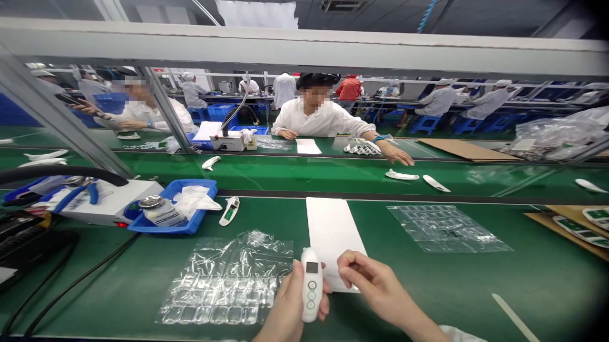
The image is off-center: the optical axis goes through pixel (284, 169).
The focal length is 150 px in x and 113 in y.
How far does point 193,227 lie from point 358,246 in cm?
41.1

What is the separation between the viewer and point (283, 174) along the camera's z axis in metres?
1.041

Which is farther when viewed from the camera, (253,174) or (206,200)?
(253,174)

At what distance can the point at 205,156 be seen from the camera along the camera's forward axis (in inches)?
32.10

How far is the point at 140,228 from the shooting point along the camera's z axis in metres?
0.347

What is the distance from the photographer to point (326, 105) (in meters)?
0.921

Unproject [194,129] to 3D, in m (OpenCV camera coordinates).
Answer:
(-0.560, -0.329, 0.925)

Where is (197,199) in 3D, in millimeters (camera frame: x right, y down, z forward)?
(-260, 123, 442)

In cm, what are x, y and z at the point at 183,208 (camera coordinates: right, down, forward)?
(-29.0, 15.3, 42.8)

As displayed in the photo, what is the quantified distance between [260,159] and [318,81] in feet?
2.027

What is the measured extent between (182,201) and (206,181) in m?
0.099

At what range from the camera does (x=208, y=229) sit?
394 millimetres

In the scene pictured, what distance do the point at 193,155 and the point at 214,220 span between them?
592 millimetres

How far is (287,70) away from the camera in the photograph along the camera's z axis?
2643 millimetres

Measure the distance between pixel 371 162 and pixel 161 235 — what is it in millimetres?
959

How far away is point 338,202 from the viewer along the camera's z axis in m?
0.488

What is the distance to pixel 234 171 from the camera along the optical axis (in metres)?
0.949

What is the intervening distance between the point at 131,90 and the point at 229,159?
0.719 m

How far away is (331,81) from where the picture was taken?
69.7 cm
